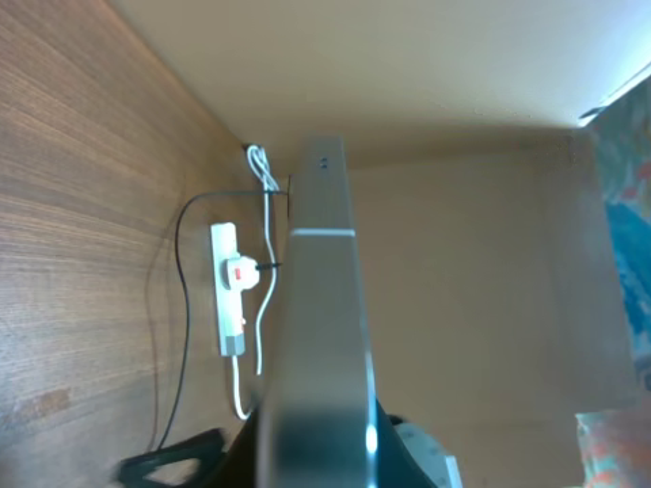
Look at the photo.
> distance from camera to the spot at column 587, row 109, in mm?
876 millimeters
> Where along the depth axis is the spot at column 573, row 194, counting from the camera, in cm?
101.3 centimeters
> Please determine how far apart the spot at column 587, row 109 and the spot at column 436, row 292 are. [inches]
19.3 inches
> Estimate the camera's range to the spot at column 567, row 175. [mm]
1018 millimeters
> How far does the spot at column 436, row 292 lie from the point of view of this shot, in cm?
103.5 centimeters
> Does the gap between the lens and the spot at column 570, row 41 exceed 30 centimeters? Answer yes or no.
yes
